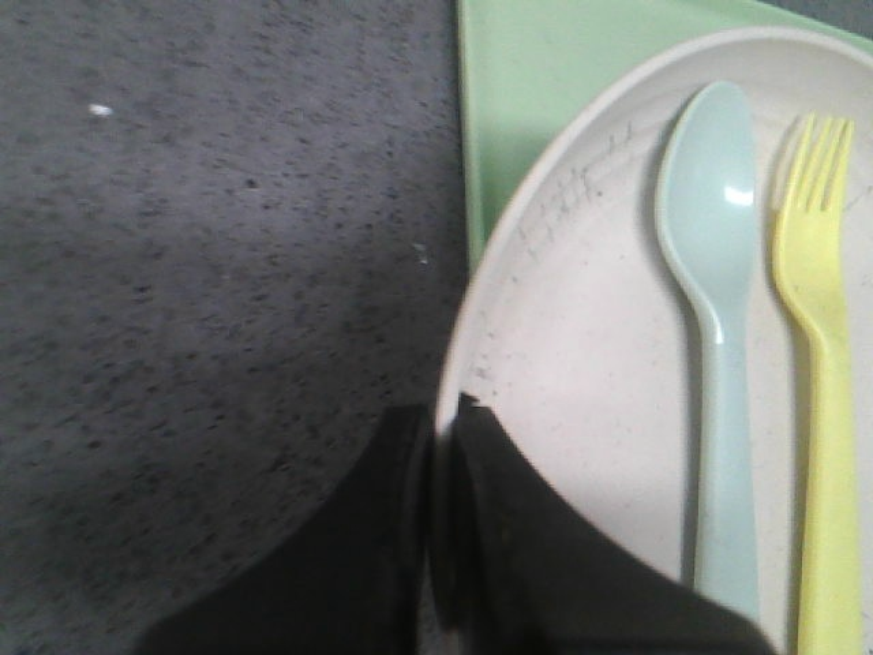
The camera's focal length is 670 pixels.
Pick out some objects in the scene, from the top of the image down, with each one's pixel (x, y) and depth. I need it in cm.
green cutting board: [528, 67]; 28.0 cm
light blue spoon: [707, 220]; 16.7 cm
yellow fork: [806, 231]; 18.0 cm

